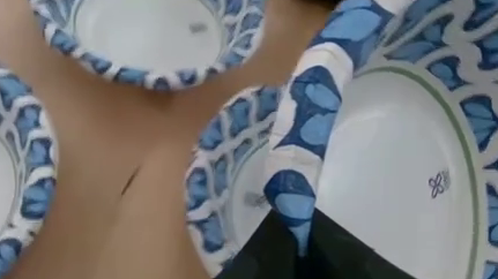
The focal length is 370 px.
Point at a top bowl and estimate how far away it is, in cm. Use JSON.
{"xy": [151, 16], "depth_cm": 35.3}
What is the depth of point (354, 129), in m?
0.153
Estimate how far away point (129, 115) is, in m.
0.298
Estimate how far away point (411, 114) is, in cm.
16.7
